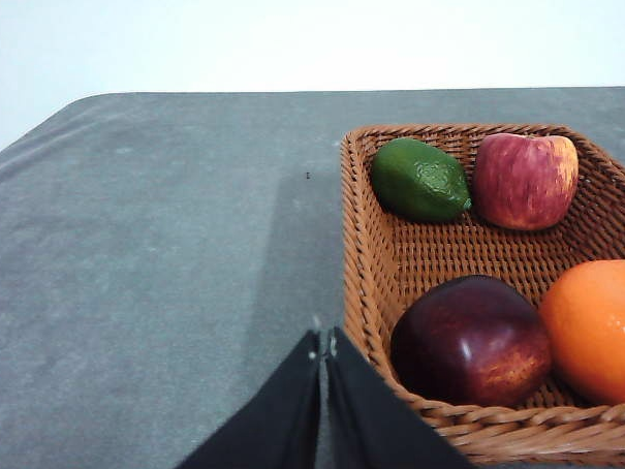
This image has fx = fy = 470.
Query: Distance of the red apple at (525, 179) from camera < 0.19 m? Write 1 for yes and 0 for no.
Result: 0
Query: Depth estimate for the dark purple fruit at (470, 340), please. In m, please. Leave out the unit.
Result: 0.192
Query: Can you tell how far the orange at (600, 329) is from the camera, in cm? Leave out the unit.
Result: 19.7
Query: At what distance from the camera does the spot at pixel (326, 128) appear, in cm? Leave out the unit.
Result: 57.7
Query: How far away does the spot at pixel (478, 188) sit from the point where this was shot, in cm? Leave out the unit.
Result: 34.1
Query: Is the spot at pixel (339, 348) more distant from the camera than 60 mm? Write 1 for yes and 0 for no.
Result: 1
